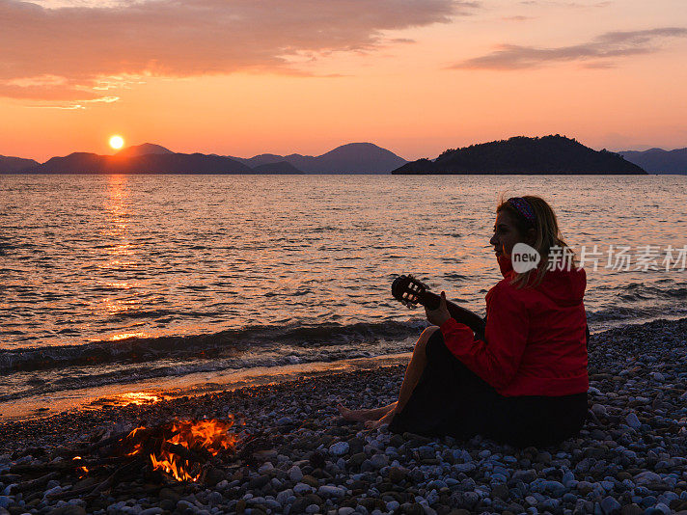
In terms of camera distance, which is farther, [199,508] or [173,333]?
[173,333]

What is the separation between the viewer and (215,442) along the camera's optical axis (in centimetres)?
597

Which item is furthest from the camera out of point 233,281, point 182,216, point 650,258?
point 182,216

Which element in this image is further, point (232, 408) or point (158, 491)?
point (232, 408)

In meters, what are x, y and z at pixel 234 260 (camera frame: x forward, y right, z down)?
(29.67, -5.44, 0.17)

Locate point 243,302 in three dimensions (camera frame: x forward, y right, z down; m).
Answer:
(19.15, -3.23, 1.45)

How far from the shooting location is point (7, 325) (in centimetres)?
1600

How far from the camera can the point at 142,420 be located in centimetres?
911

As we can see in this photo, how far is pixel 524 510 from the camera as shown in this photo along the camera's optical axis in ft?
15.3

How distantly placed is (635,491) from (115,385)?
9.89 metres

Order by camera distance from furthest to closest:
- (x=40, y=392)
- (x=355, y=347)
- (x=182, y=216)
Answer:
(x=182, y=216)
(x=355, y=347)
(x=40, y=392)

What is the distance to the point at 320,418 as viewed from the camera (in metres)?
7.95

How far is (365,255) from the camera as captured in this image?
31477 millimetres

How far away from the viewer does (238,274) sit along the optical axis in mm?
25190

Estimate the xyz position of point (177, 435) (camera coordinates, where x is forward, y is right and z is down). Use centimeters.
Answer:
(578, -163, 174)

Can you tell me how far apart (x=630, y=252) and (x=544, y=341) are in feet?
103

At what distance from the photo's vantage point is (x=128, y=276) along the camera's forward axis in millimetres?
25003

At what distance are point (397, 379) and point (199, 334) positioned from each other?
6320 millimetres

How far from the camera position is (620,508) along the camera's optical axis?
4549 mm

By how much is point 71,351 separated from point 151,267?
47.3 feet

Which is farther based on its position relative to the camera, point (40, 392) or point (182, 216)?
point (182, 216)

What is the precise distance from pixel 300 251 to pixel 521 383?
2817 cm

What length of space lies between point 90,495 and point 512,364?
377 centimetres
